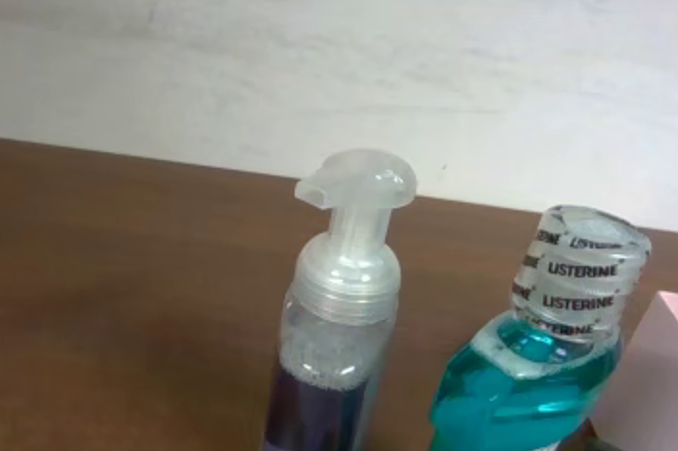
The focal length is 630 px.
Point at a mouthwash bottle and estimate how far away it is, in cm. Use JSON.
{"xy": [524, 378], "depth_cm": 19.3}
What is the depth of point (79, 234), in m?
0.485
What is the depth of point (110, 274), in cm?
44.2
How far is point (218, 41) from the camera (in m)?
0.572
